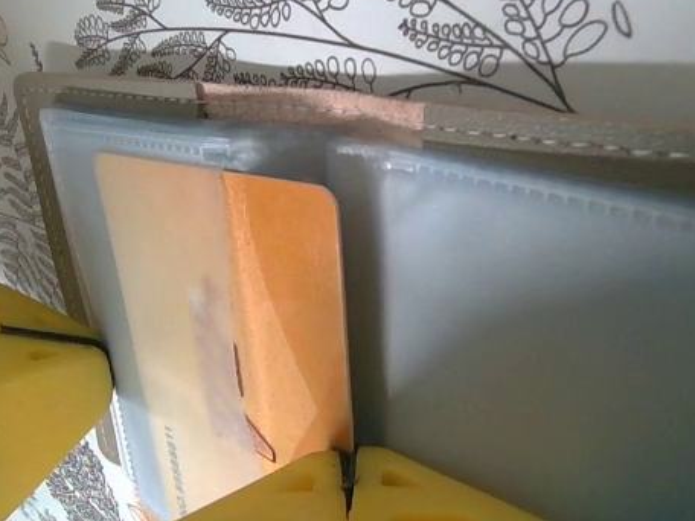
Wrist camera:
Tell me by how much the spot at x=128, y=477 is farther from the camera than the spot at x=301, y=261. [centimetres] 8.5 centimeters
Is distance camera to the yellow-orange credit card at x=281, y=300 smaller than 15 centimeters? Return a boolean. true
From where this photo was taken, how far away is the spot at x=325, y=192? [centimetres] 7.6 centimeters
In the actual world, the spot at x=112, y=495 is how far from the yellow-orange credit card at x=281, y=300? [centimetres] 13.5 centimeters
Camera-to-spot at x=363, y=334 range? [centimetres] 8.6 centimeters
